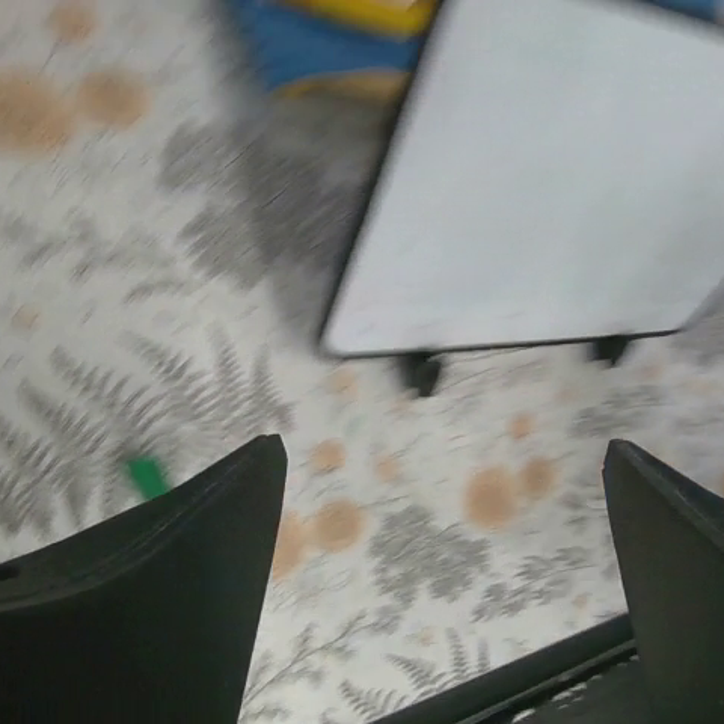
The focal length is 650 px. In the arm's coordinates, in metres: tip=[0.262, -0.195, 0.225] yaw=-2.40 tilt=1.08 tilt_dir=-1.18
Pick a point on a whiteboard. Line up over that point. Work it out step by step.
Whiteboard: pixel (620, 134)
Where the gripper would land: (221, 442)
Error right in the picture: about 0.139 m
Error up in the picture: about 0.141 m
Picture right, in the arm's axes = (cos(yaw), sin(yaw)) = (cos(-2.40), sin(-2.40)) = (-0.737, -0.675)
Picture up, in the arm's axes = (-sin(yaw), cos(yaw)) = (0.675, -0.737)
Move = error right * picture right + error up * picture up = 0.139 * (-0.737, -0.675) + 0.141 * (0.675, -0.737) = (-0.007, -0.198) m
Goal = tip + move = (0.262, -0.195) + (-0.007, -0.198) = (0.255, -0.393) m
Length of the move = sqrt((-0.007)^2 + (-0.198)^2) = 0.198 m
Already lined up (within 0.02 m)? 0.198 >= 0.02, so no
